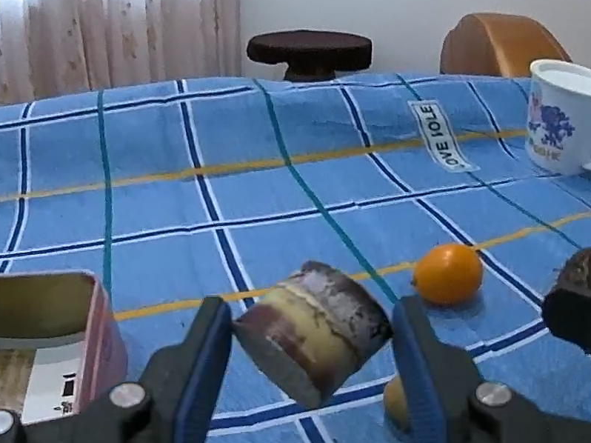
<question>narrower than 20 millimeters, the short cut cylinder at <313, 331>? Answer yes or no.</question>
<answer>no</answer>
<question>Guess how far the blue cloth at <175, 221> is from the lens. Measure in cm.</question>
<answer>31.2 centimeters</answer>
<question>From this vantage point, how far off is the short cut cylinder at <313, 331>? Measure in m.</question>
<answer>0.106 meters</answer>
